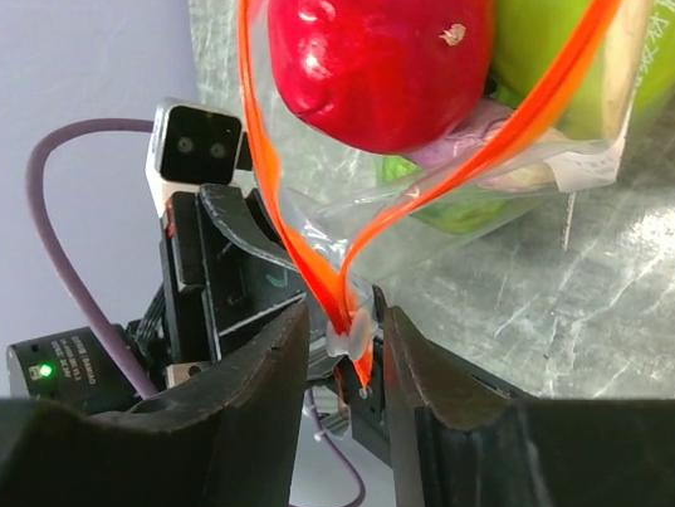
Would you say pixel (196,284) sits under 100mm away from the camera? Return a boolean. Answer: false
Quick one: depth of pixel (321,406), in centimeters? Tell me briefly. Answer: The range from the camera to pixel (321,406) is 55.4cm.
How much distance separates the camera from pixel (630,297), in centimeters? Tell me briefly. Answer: Pixel (630,297) sits 25.9cm from the camera.
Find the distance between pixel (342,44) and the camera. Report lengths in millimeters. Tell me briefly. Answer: In this image, the depth of pixel (342,44) is roughly 137mm.
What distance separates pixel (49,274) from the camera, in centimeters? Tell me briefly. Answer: The range from the camera to pixel (49,274) is 61.4cm.
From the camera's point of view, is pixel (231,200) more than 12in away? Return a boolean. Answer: false
